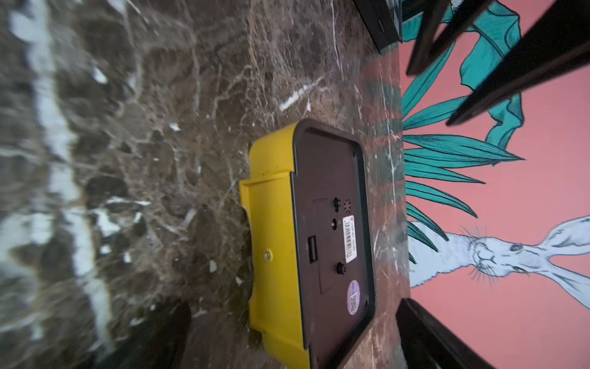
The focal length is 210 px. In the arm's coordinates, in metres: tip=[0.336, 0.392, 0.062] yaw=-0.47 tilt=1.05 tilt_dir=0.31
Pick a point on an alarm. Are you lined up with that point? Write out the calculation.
Alarm: at (332, 223)
Spot straight below the gripper: (234, 290)
Error right in the picture ≈ 0.052 m
Error up in the picture ≈ 0.037 m
Picture right, in the arm's axes = (cos(yaw), sin(yaw)) = (cos(-0.47), sin(-0.47)) = (0.892, -0.453)
Picture up, in the arm's axes = (-sin(yaw), cos(yaw)) = (0.453, 0.892)
Move = error right × picture right + error up × picture up = 0.052 × (0.892, -0.453) + 0.037 × (0.453, 0.892) = (0.063, 0.009) m
New position = tip + move = (0.336, 0.392) + (0.063, 0.009) = (0.399, 0.401) m
Distance to move = √(0.063² + 0.009²) = 0.064 m
Lined up (within 0.02 m)? 0.064 ≥ 0.02, so no
